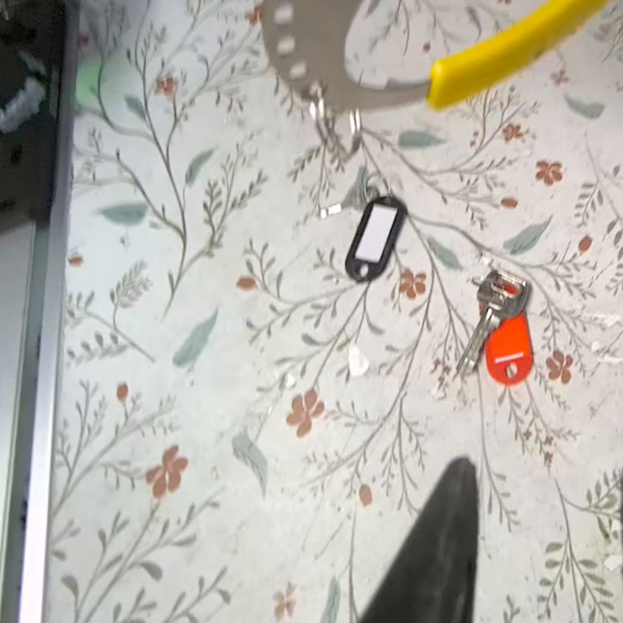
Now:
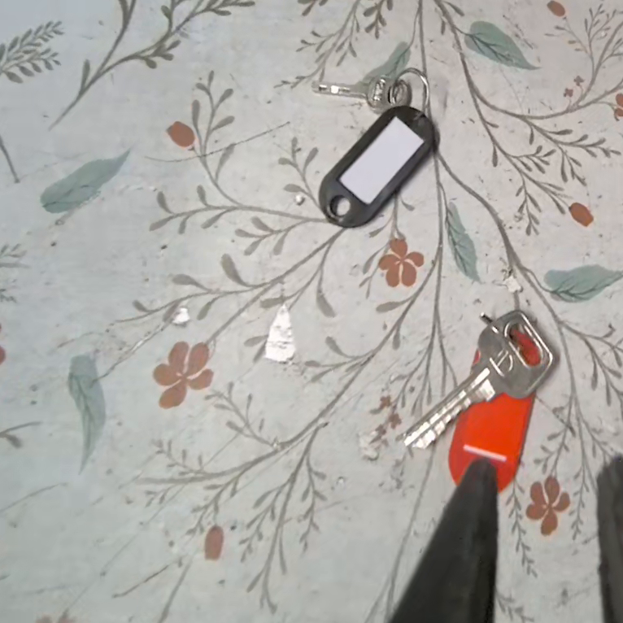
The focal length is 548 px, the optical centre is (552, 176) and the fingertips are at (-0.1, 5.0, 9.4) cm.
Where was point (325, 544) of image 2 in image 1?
[434, 459]
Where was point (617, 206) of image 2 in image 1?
[529, 188]
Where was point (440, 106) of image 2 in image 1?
[398, 188]
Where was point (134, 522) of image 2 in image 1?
[310, 509]
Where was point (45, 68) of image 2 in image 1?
[144, 291]
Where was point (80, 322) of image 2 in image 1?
[227, 417]
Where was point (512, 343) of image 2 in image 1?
[498, 289]
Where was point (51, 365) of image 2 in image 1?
[219, 450]
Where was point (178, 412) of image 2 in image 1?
[311, 435]
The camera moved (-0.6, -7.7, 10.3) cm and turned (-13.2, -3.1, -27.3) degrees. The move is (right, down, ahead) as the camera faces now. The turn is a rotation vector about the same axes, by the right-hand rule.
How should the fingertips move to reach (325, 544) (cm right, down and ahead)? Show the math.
Same point in image 1: (434, 459)
Lens distortion: small
With the camera's turn undone = (434, 459) rotated by (13.2, 3.1, 27.3) degrees = (393, 246)
Disparity in y = 246 - 544 = -298 px
Pixels from centre = 246 - 176 = 70 px
Depth = (focal length × move down - pixels from centre × move ahead) / disparity = (548 × (-7.7) - 70 × 10.3) / (-298) = (-4219.6 - 721) / (-298) = -4940.6 / (-298) = 16.6 cm
Right of the camera ≈ -6.8 cm
Down from the camera ≈ 10.5 cm
From the fingertips = (right, down, depth) - fingertips = (-6.8, 10.5, 16.6) - (-0.1, 5.0, 9.4) = (-6.7, 5.5, 7.2) cm
Between the fingers? no
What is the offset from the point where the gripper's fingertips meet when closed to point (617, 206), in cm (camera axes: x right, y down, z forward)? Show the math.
Same point in image 1: (529, 188)
Lens distortion: small
With the camera's turn undone = (529, 188) rotated by (13.2, 3.1, 27.3) degrees = (585, 60)
Disparity in y = 60 - 206 = -146 px
Pixels from centre = 60 - 176 = -116 px
Depth = (focal length × move down - pixels from centre × move ahead) / disparity = (548 × (-7.7) - (-116) × 10.3) / (-146) = (-4219.6 - (-1194.8)) / (-146) = -3024.8 / (-146) = 20.7 cm
Right of the camera = (x - centre x) × depth / focal length = (617 - 552) × 20.7 / 548 = 2.5 cm
Down from the camera = (y - centre y) × depth / focal length = (206 - 176) × 20.7 / 548 = 1.1 cm
From the fingertips = (right, down, depth) - fingertips = (2.5, 1.1, 20.7) - (-0.1, 5.0, 9.4) = (2.6, -3.9, 11.3) cm
Between the fingers? no
